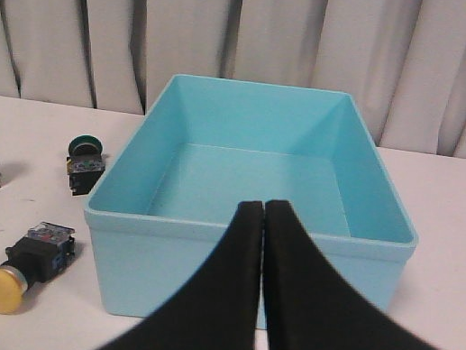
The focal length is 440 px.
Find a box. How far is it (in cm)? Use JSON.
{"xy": [217, 144], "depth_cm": 61.1}
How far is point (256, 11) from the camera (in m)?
0.601
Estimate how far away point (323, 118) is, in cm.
59.8
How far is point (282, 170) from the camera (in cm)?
57.6
